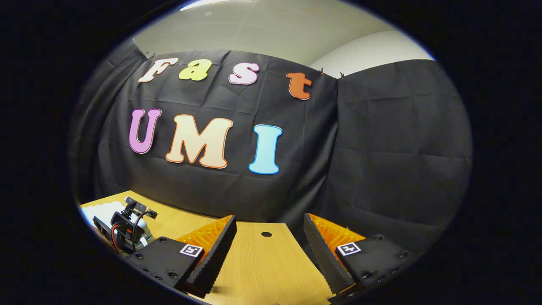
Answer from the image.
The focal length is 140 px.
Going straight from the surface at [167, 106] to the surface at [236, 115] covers 46.1 centimetres.
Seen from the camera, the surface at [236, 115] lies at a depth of 74.0 centimetres.
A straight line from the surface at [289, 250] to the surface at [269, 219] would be 33.6 centimetres long.
